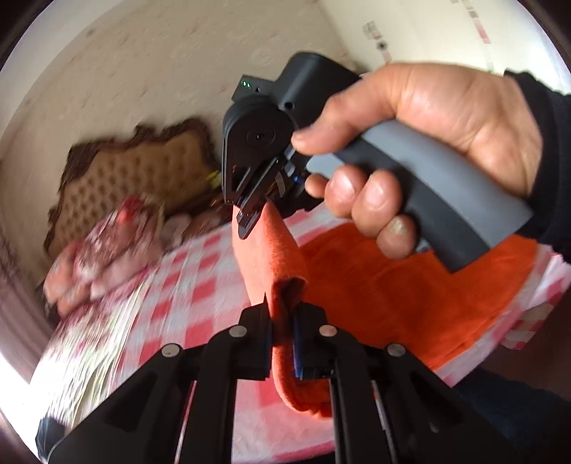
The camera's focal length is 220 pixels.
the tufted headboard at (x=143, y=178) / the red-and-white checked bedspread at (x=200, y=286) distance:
133.7 centimeters
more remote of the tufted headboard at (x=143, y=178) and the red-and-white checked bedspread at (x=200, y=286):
the tufted headboard
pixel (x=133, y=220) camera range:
92.3 centimeters
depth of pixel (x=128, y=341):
32.5 centimeters
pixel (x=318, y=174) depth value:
11.9 centimeters
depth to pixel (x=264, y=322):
8.9 centimeters
